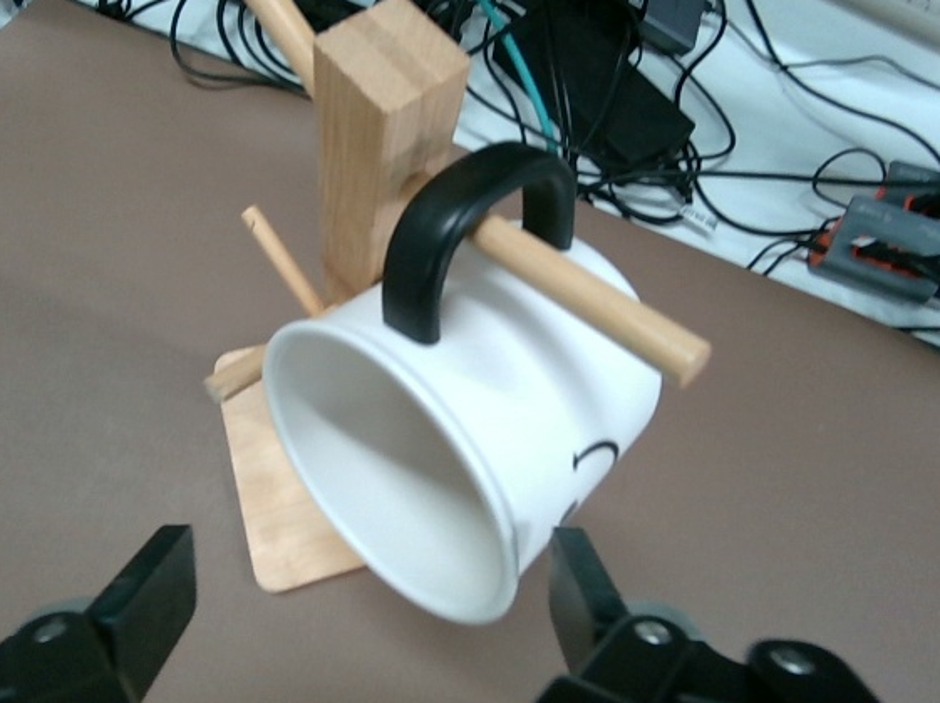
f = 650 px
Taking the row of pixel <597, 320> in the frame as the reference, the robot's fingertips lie below it.
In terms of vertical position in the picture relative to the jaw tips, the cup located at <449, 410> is further up.
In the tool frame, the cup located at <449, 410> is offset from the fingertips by 0.019 m right, 0.044 m up and 0.015 m back.
